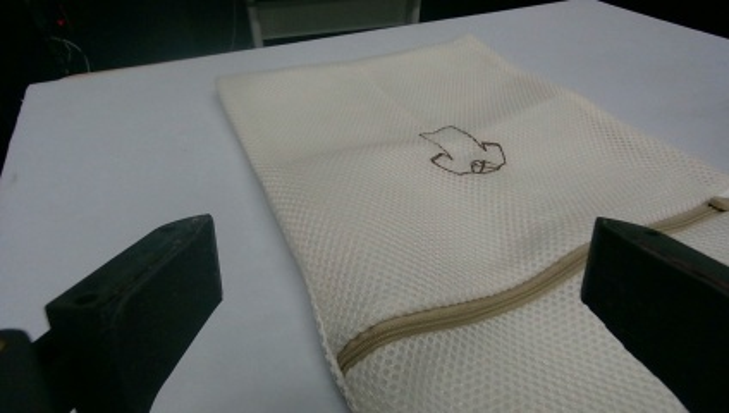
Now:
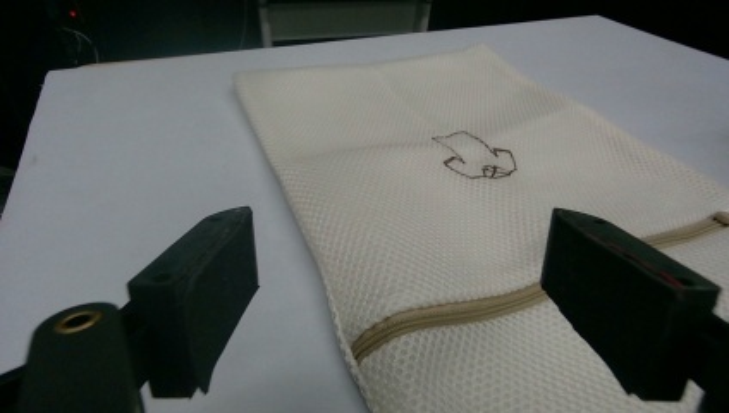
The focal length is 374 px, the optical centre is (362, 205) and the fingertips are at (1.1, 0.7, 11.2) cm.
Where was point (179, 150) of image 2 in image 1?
[162, 160]
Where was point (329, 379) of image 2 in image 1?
[315, 392]
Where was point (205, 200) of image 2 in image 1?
[187, 211]
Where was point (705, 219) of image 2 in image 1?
[700, 205]
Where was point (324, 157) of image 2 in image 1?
[308, 160]
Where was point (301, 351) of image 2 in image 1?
[286, 364]
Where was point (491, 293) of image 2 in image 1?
[479, 295]
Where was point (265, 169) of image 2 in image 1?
[249, 176]
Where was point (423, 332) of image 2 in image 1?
[409, 340]
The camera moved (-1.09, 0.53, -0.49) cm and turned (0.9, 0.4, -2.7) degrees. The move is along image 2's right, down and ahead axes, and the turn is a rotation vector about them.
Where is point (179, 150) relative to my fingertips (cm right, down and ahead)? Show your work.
In image 1: (162, 160)
Lens distortion: small
Without the rotation = (162, 160) rotated by (-0.9, -0.4, 2.7) degrees = (161, 156)
Disparity in x = 161 - 179 = -18 px
Pixels from centre = 161 - 362 = -201 px
Depth = (focal length * move right - pixels from centre * move ahead) / disparity = (374 * (-1.09) - (-201) * (-0.49)) / (-18) = (-407.66 - 98.49) / (-18) = -506.15 / (-18) = 28.1 cm
Right of the camera ≈ -13.9 cm
Down from the camera ≈ -4.2 cm
Offset = (right, down, depth) - fingertips = (-13.9, -4.2, 28.1) - (1.1, 0.7, 11.2) = (-15.0, -4.9, 16.9) cm
Is that point where the fingertips would close? no
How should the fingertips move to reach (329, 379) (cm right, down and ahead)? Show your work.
In image 1: (315, 392)
Lens distortion: small
Without the rotation = (315, 392) rotated by (-0.9, -0.4, 2.7) degrees = (303, 397)
Disparity in x = 303 - 329 = -26 px
Pixels from centre = 303 - 362 = -59 px
Depth = (focal length * move right - pixels from centre * move ahead) / disparity = (374 * (-1.09) - (-59) * (-0.49)) / (-26) = (-407.66 - 28.91) / (-26) = -436.57 / (-26) = 16.8 cm
Right of the camera = (x - centre x) * depth / focal length = (329 - 362) * 16.8 / 374 = -1.5 cm
Down from the camera = (y - centre y) * depth / focal length = (379 - 205) * 16.8 / 374 = 7.8 cm
Offset = (right, down, depth) - fingertips = (-1.5, 7.8, 16.8) - (1.1, 0.7, 11.2) = (-2.6, 7.1, 5.6) cm
Is that point where the fingertips would close? no
